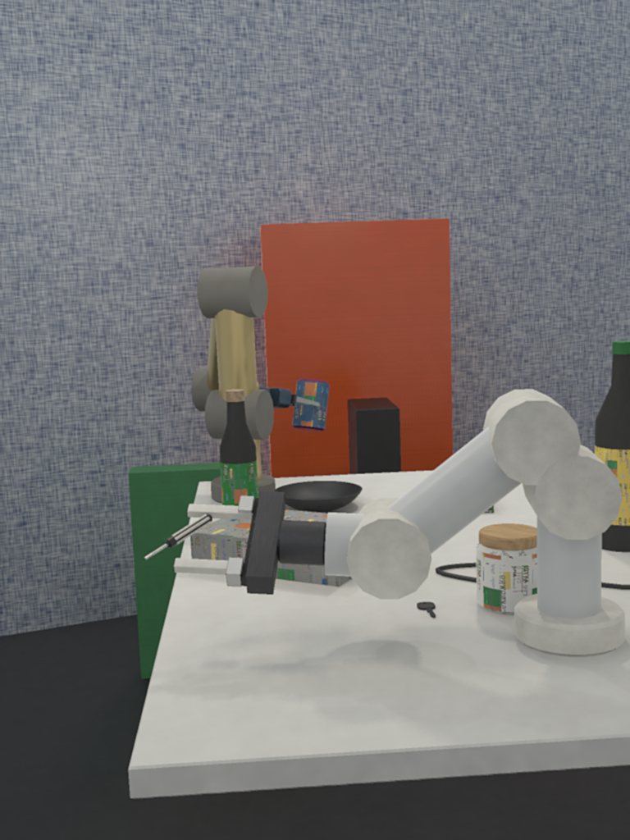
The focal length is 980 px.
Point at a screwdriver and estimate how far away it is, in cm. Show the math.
Pixel: (184, 533)
Opposite edges: (145, 558), (211, 516)
Apparent size = sqrt((211 - 145)^2 + (558 - 516)^2) = 78 px
True size ≈ 9.1 cm
Distance = focal length * true size / apparent size = 980 * 9.1 / 78 = 114.3 cm
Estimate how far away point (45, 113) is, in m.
3.546
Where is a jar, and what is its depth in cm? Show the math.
Pixel: (506, 566)
Opposite edges: (506, 523), (506, 614)
Apparent size = 614 - 523 = 91 px
True size ≈ 11.2 cm
Distance = focal length * true size / apparent size = 980 * 11.2 / 91 = 120.6 cm
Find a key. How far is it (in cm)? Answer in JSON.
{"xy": [427, 608], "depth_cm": 119.6}
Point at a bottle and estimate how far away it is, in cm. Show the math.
Pixel: (237, 453)
Opposite edges: (219, 448), (255, 446)
Apparent size = sqrt((255 - 219)^2 + (448 - 446)^2) = 36 px
True size ≈ 5.8 cm
Distance = focal length * true size / apparent size = 980 * 5.8 / 36 = 157.9 cm
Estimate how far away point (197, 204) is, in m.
3.794
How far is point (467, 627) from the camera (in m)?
1.133
